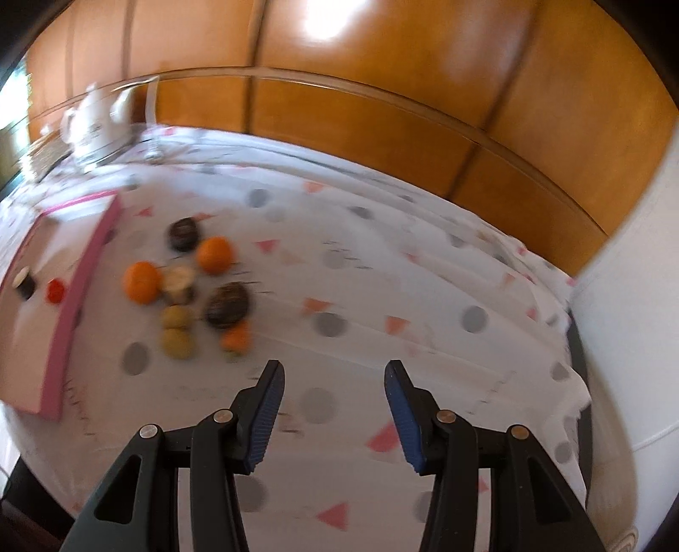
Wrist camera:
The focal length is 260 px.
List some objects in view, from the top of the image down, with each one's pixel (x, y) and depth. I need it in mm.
1. orange fruit: [215, 255], 228 mm
2. orange fruit: [142, 281], 189 mm
3. orange fruit: [236, 340], 199 mm

